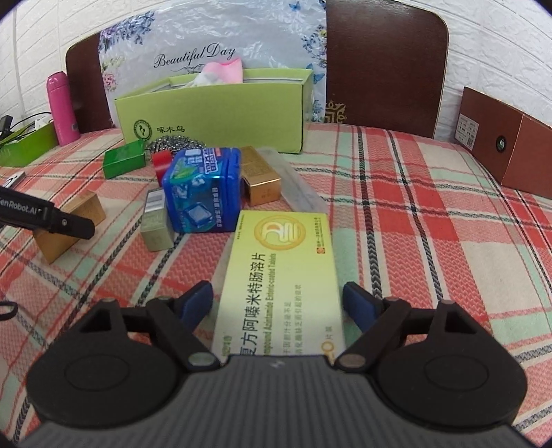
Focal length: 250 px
**Question:** How long would a straight line from the yellow tablet box at (x=281, y=272) to pixel (x=391, y=115) be?
[A] 387 mm
[B] 820 mm
**Answer:** [A]

**Question:** Does pixel (x=414, y=122) appear closer to the camera than the yellow tablet box at (x=281, y=272) in this picture?
[A] Yes
[B] No
**Answer:** [B]

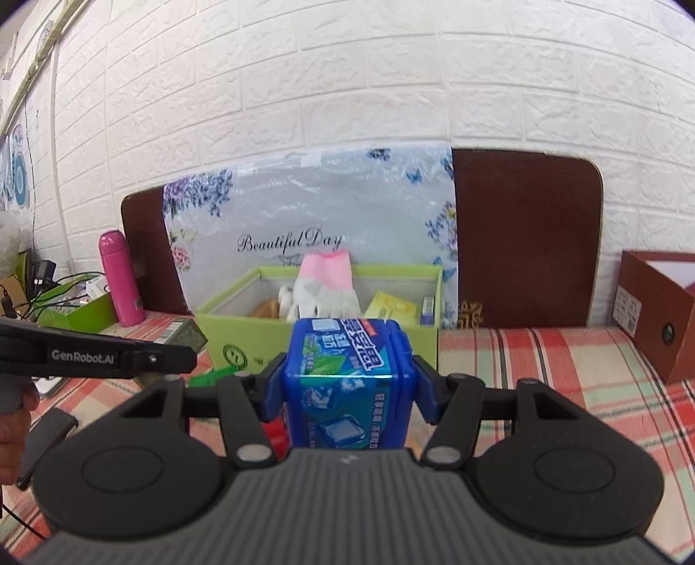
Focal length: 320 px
**Question:** How long would a straight line from the printed label at (x=347, y=373) to the pink bottle at (x=120, y=278) be?
[A] 283 mm
[B] 622 mm
**Answer:** [B]

**Question:** Does pixel (x=437, y=11) appear closer to the camera than the printed label at (x=347, y=373) in this picture?
[A] Yes
[B] No
**Answer:** [B]

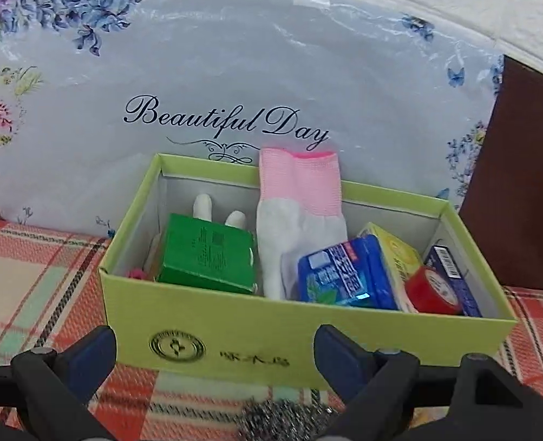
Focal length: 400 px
**Question:** How long would a straight line from the green pack at (x=209, y=254) to pixel (x=153, y=219) be?
[A] 136 mm
[B] 80 mm
[C] 46 mm
[D] 27 mm
**Answer:** [B]

**Question:** Does pixel (x=19, y=149) appear closer to the camera than the green pack at (x=209, y=254) in this picture?
[A] No
[B] Yes
**Answer:** [A]

